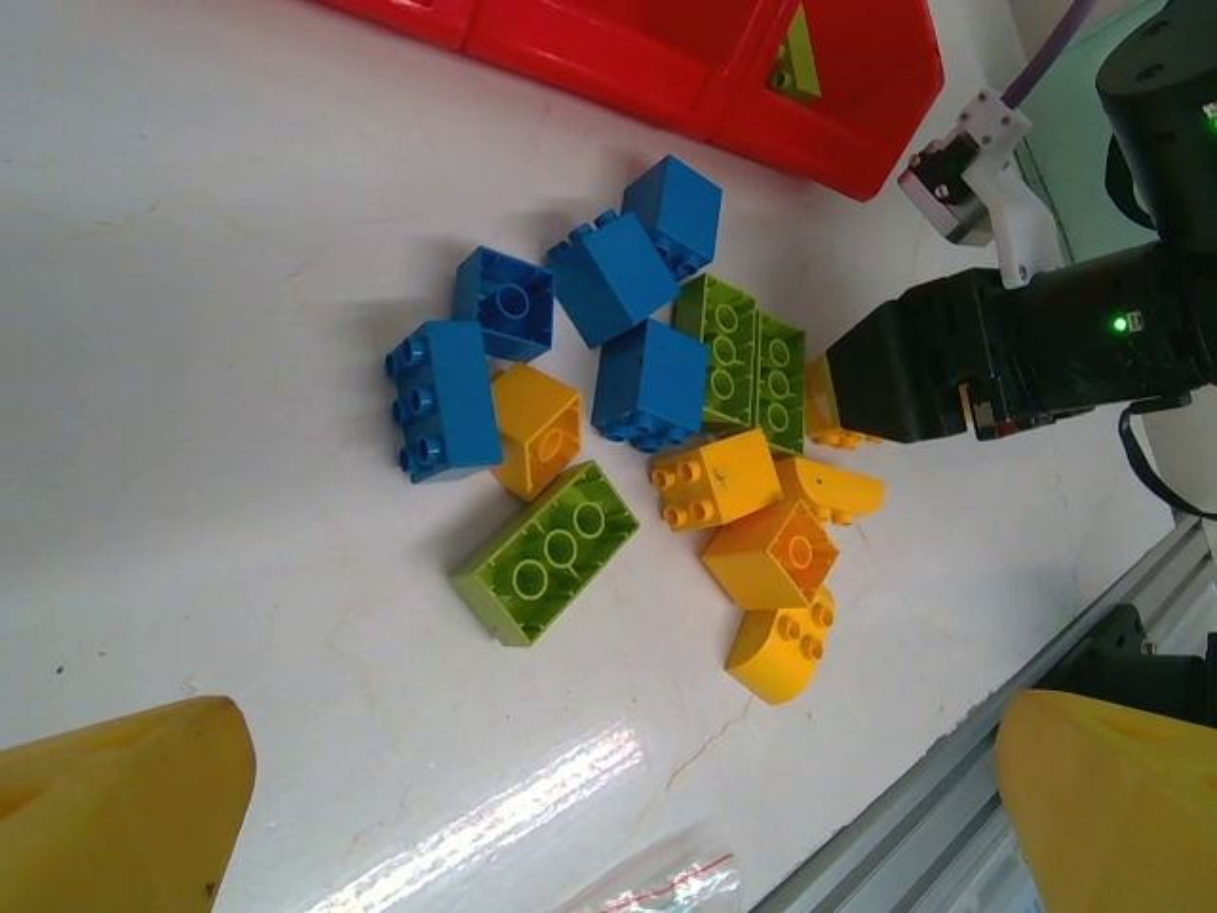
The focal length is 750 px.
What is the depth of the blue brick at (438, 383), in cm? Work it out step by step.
Real size ≈ 4.9 cm
Opposite edges: (428, 322), (454, 475)
Apparent size = √((454 - 428)² + (475 - 322)²) = 155 px
Distance from the camera = focal length × real size / apparent size = 750 × 4.9 / 155 = 23.7 cm
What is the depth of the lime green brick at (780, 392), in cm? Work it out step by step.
Real size ≈ 6.3 cm
Opposite edges: (780, 320), (780, 451)
Apparent size = 451 - 320 = 131 px
Distance from the camera = focal length × real size / apparent size = 750 × 6.3 / 131 = 36.1 cm
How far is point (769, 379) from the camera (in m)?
0.338
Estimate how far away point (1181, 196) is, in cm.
22.3
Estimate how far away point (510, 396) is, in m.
0.260
